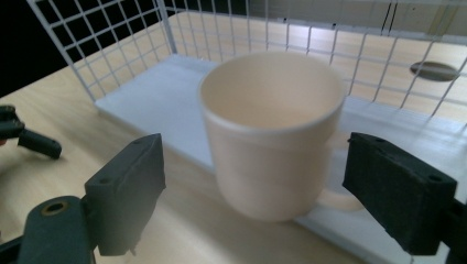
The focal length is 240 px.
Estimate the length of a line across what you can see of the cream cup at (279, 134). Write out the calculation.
Physical span ≈ 11.2 cm
Opposite edges: (264, 52), (295, 216)
Span in the image = √((295 - 264)² + (216 - 52)²) = 167 px
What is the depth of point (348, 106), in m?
0.25
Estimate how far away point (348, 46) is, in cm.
37.2
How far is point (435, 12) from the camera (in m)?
1.21
